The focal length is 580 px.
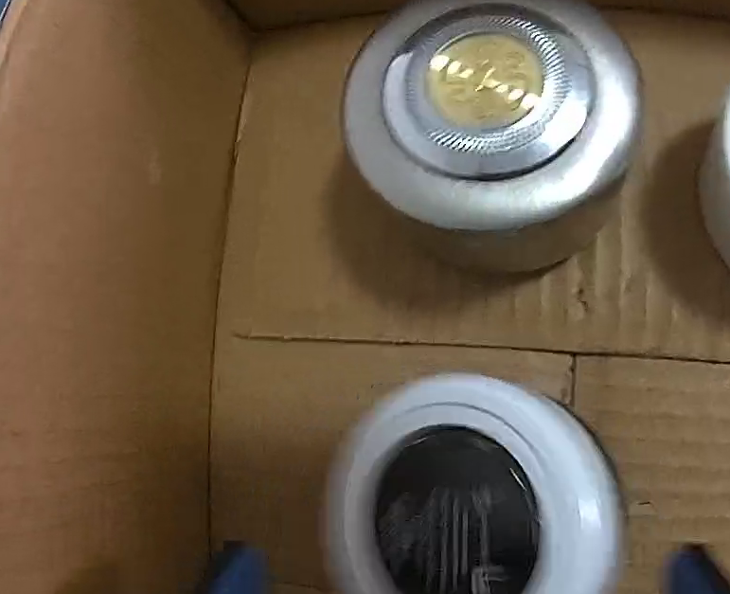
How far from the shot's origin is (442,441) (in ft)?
0.388

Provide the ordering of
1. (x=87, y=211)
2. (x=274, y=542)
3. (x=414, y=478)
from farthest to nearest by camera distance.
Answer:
(x=274, y=542) → (x=87, y=211) → (x=414, y=478)

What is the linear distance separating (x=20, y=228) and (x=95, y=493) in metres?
0.072

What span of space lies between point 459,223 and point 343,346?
0.075 metres

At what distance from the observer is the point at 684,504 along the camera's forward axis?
0.144m

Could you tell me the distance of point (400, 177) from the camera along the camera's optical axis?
127 mm

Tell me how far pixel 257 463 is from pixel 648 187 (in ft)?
0.506

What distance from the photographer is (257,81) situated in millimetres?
210

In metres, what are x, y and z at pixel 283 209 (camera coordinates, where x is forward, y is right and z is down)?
(0.197, -0.028, -0.030)

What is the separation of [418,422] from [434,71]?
78 mm

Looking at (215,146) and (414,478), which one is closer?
(414,478)

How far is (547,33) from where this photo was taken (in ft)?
0.390

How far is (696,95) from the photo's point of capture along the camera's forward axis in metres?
0.158

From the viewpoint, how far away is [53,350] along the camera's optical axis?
0.433 ft

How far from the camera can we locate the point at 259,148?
0.670ft

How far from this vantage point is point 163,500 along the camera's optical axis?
171 mm

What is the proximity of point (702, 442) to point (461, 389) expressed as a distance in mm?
83

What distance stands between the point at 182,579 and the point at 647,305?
174 mm

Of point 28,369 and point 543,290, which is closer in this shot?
point 28,369

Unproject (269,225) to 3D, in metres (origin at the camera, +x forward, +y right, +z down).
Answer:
(0.198, -0.033, -0.025)

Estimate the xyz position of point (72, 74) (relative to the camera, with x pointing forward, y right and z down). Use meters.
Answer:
(0.132, -0.077, -0.060)

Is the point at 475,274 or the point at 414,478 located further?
the point at 475,274

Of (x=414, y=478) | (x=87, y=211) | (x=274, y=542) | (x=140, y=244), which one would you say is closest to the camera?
(x=414, y=478)
